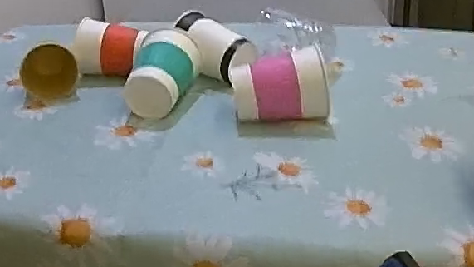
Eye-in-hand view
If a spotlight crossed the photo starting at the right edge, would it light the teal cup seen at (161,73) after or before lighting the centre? after
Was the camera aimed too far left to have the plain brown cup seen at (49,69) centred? no
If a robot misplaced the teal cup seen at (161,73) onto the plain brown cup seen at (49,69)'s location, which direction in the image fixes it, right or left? right
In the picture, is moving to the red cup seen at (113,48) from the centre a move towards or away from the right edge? away from
